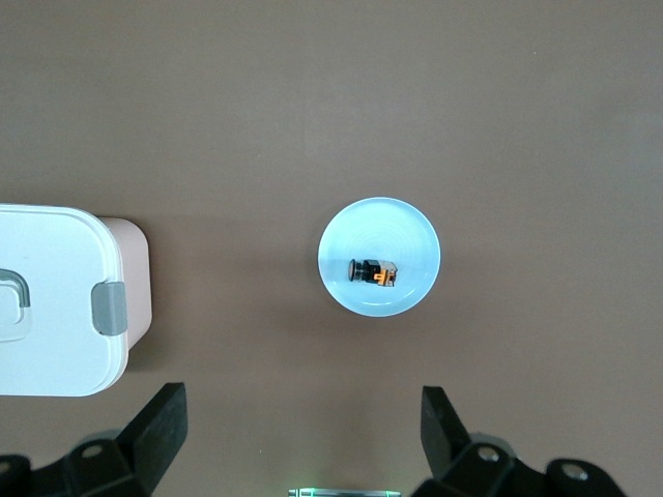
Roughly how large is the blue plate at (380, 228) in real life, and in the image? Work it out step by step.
Actual size: about 18.6 cm
Edges: (318, 257), (440, 257)
Size in pixels = 440 - 318 = 122 px
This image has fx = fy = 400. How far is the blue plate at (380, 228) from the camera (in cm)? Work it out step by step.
Distance from the camera = focal length * actual size / size in pixels = 400 * 18.6 / 122 = 61.0 cm
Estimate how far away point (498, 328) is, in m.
0.646
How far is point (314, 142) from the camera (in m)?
0.598
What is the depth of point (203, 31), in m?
0.572
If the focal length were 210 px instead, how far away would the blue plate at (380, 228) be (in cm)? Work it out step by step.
Distance from the camera = focal length * actual size / size in pixels = 210 * 18.6 / 122 = 32.0 cm
